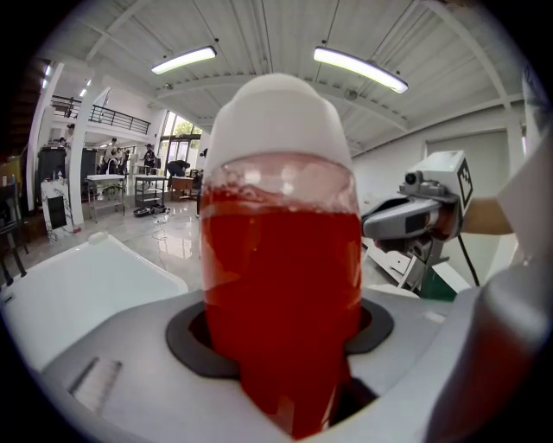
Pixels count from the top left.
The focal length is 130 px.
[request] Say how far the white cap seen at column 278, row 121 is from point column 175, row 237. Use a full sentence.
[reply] Taking depth into account, the white cap seen at column 278, row 121 and point column 175, row 237 are 2.12 m apart.
